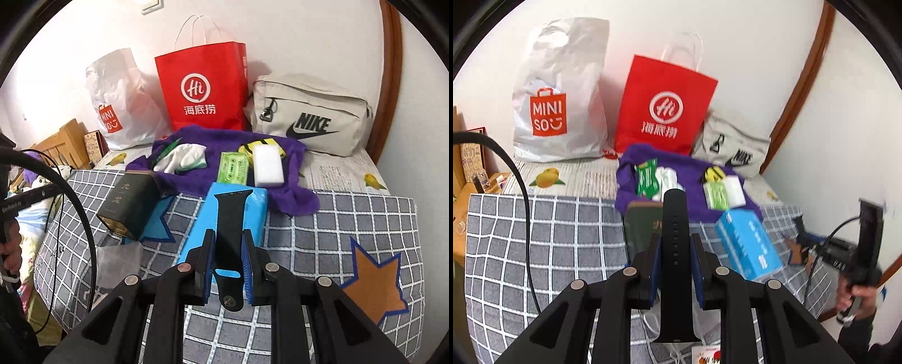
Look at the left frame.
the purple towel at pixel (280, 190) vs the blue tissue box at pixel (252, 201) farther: the purple towel
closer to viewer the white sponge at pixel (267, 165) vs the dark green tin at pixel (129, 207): the dark green tin
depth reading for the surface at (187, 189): 326 mm
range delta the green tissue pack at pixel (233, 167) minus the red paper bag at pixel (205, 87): -65 mm
